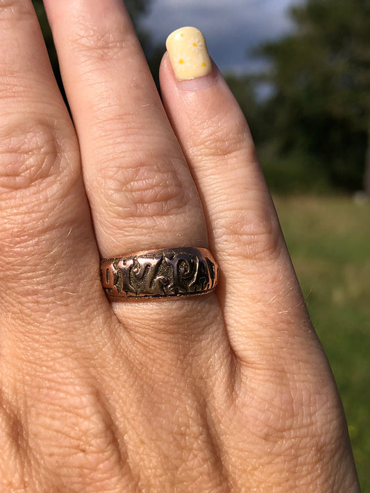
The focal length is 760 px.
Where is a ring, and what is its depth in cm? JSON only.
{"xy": [160, 274], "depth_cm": 12.9}
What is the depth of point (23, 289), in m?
0.130
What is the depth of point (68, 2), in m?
0.133
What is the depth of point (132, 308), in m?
0.133
